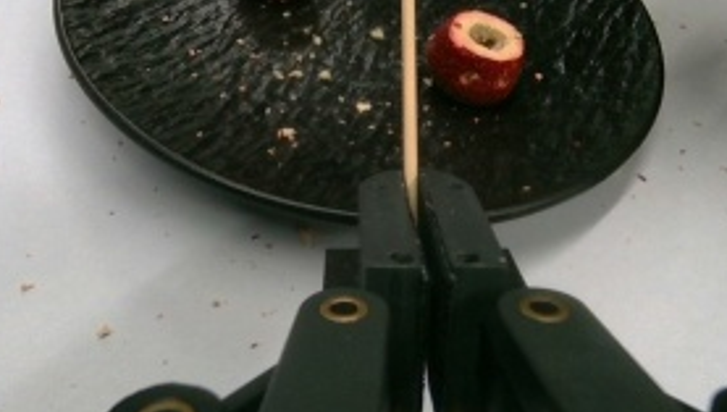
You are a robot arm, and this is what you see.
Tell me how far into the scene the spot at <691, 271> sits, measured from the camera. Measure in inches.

Its depth is about 6.8 inches.

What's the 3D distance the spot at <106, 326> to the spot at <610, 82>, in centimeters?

It comes to 17.2 centimeters.

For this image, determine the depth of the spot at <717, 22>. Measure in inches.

Roughly 10.3 inches from the viewpoint.

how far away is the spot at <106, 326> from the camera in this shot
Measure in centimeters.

It's 13.9 centimeters away.

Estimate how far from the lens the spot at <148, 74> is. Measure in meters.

Roughly 0.165 meters from the viewpoint.

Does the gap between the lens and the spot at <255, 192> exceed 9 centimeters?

Yes.

